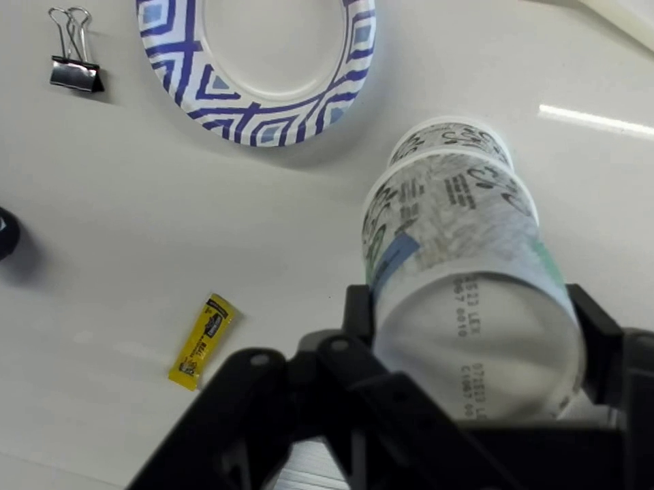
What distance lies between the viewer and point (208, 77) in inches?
13.88

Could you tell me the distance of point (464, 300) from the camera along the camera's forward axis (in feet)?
0.44

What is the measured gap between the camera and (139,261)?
0.45 meters

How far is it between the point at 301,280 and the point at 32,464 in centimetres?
42.4

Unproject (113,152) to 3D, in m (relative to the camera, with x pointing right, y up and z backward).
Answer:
(-0.166, 0.072, -0.410)

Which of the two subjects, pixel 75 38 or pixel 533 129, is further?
pixel 75 38

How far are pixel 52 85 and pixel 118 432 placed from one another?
34.8cm

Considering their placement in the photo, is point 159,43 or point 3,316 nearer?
point 159,43

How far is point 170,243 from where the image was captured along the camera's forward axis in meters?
0.43

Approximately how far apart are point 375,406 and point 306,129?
0.26m

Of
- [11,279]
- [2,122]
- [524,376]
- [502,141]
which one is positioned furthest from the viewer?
[11,279]

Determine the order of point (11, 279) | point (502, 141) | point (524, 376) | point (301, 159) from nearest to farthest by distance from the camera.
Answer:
point (524, 376) → point (502, 141) → point (301, 159) → point (11, 279)

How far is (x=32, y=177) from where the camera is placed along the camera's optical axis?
44.0 cm

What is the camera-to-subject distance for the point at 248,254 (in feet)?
1.36

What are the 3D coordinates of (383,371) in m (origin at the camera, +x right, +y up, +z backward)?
(0.012, -0.027, -0.105)

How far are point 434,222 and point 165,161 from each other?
296 millimetres

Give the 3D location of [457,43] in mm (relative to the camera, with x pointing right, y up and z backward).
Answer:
(83, 129, -314)

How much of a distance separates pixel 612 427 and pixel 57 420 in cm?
59.8

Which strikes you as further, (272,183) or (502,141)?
(272,183)

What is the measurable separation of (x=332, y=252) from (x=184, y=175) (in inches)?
5.12

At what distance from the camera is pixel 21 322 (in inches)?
20.18

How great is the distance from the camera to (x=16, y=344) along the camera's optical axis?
1.728ft

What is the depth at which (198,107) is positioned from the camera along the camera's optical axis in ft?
1.11
